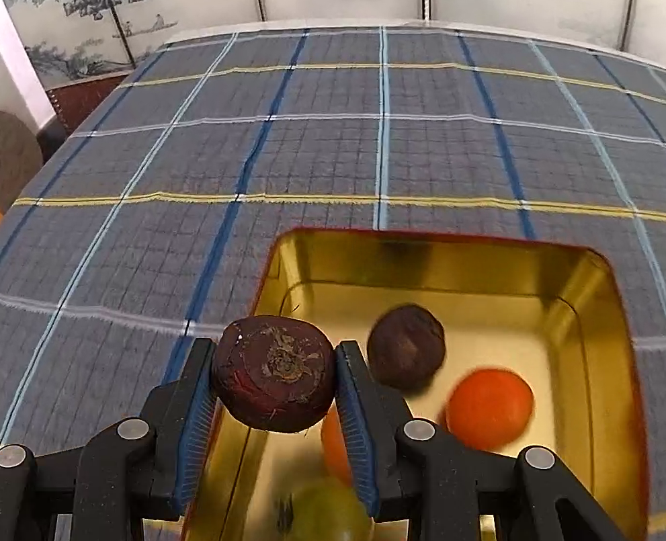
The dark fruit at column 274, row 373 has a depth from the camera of 10.2 centimeters.
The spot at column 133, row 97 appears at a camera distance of 41.6 centimeters.
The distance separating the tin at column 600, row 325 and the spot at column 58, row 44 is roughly 165.6 centimeters.
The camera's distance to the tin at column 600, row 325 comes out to 18.0 centimeters.
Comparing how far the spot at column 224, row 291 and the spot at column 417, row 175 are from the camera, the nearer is the spot at column 224, row 291.
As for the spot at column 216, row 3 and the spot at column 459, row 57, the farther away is the spot at column 216, row 3.
